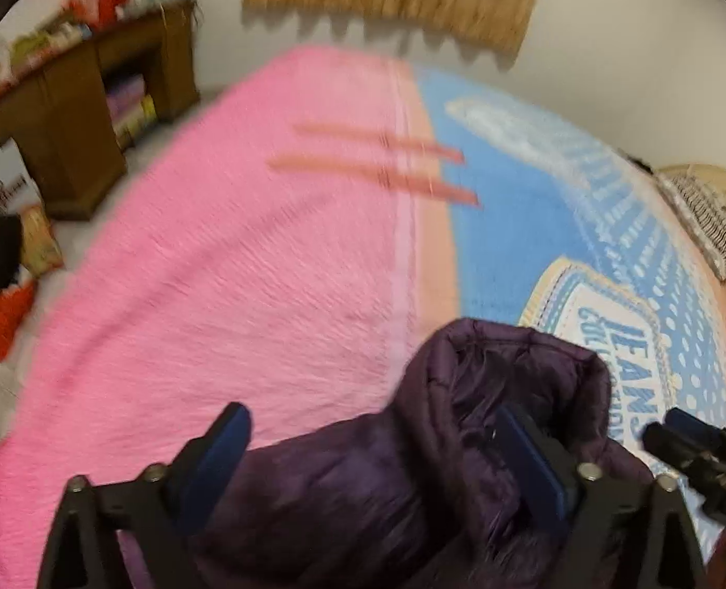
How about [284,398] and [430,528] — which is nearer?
[430,528]

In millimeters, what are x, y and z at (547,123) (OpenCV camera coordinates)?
(559, -544, 756)

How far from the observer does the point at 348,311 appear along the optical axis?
0.250 meters

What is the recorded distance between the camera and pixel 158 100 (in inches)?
47.70

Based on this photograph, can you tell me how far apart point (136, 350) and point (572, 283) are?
18.29 inches

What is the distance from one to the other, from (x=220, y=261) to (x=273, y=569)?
235 millimetres

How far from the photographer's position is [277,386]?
204mm

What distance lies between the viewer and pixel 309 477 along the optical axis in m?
0.157

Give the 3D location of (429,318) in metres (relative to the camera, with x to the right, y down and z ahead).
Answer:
(0.055, 0.020, 0.261)

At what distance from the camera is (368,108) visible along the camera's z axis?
499mm

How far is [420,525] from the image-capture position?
0.463 feet

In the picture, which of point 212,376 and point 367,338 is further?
point 367,338

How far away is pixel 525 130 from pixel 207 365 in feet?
2.654

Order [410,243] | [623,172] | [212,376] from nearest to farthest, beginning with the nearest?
[212,376], [410,243], [623,172]

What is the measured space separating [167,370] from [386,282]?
0.191 metres

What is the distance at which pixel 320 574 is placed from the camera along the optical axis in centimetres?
12.2

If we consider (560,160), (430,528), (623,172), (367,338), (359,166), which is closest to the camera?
(430,528)

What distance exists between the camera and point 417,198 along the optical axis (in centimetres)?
35.8

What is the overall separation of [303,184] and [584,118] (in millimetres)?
2102

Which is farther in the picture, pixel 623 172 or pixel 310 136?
pixel 623 172

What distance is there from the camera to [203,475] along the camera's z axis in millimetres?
71

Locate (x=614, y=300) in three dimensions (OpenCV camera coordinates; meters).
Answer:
(0.355, 0.001, 0.346)

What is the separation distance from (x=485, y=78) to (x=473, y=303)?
1808 millimetres
